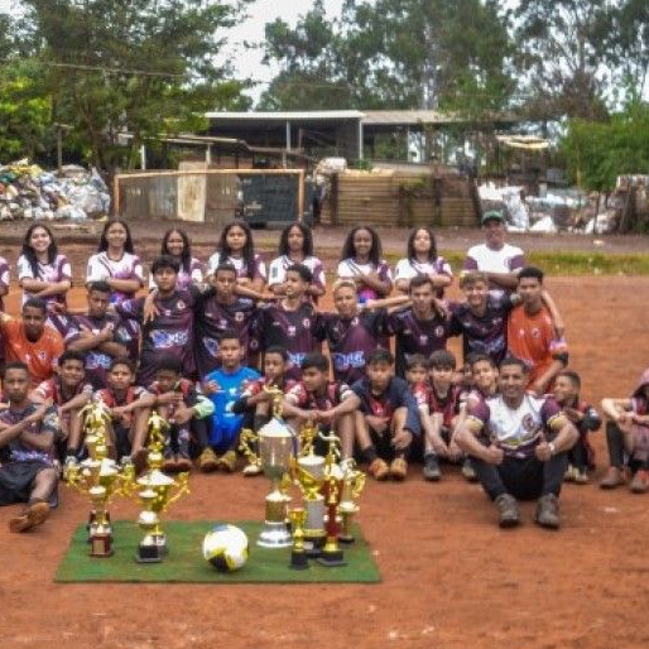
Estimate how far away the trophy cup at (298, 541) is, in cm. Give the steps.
Opposite edges: (299, 506), (299, 569)
Actual size ≈ 32.0 cm
Apparent size = 569 - 506 = 63 px
Focal length ≈ 1470 px
Depth = focal length * actual size / apparent size = 1470 * 32.0 / 63 = 746.7 cm
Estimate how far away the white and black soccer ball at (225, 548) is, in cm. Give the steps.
Opposite edges: (225, 523), (225, 572)
Actual size ≈ 24.4 cm
Apparent size = 572 - 523 = 49 px
Depth = focal length * actual size / apparent size = 1470 * 24.4 / 49 = 732.0 cm
